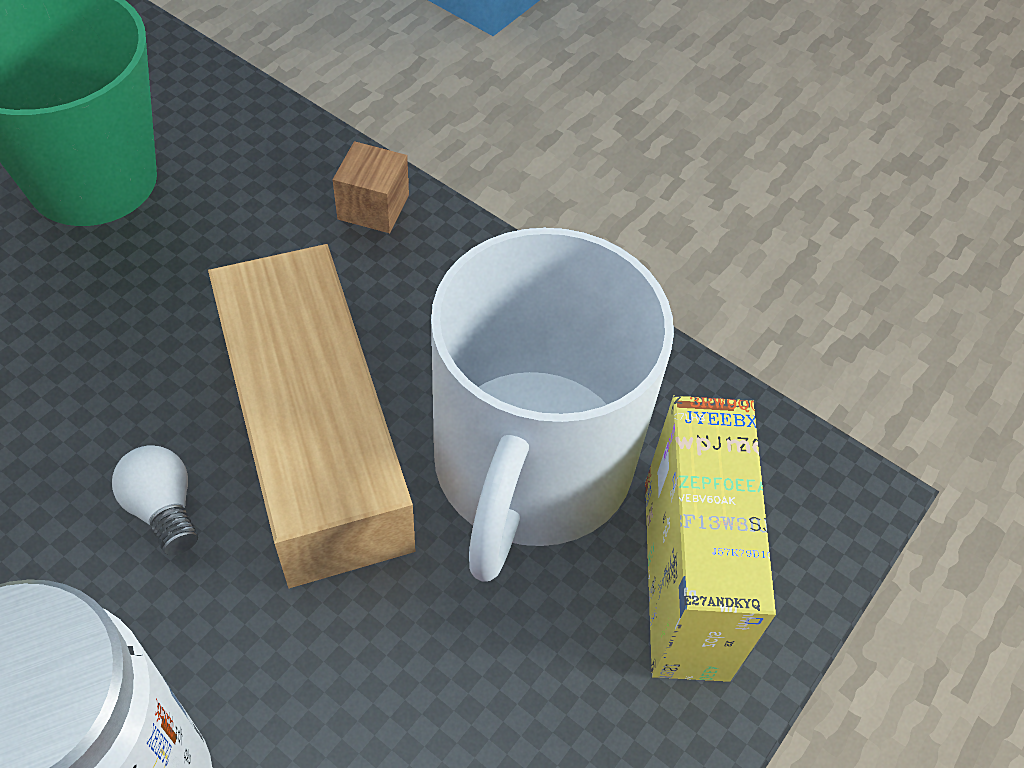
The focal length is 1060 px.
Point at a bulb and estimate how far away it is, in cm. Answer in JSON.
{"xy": [156, 495], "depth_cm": 39.5}
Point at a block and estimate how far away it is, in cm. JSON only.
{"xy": [312, 416], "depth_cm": 39.6}
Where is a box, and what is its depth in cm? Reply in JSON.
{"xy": [707, 541], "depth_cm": 34.8}
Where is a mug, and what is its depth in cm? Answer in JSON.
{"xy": [543, 356], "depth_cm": 44.8}
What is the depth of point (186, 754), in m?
0.320
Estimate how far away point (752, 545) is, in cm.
34.8
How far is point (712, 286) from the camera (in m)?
1.490
